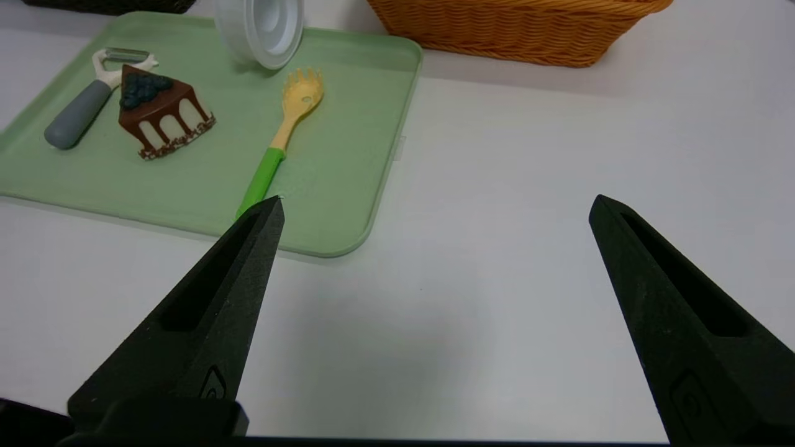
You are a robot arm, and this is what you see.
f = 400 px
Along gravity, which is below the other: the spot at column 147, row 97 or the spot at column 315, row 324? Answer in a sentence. Of the spot at column 147, row 97 and the spot at column 315, row 324, the spot at column 315, row 324 is lower.
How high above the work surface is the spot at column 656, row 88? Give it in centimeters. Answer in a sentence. Measured up from the work surface, the spot at column 656, row 88 is at 0.0 cm.
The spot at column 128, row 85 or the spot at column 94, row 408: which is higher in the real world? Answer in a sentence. Of the spot at column 128, row 85 and the spot at column 94, row 408, the spot at column 94, row 408 is higher.
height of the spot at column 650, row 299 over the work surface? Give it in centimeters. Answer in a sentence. Measured up from the work surface, the spot at column 650, row 299 is at 19.5 cm.
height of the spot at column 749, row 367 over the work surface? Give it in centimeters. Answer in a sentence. The spot at column 749, row 367 is 21.0 cm above the work surface.
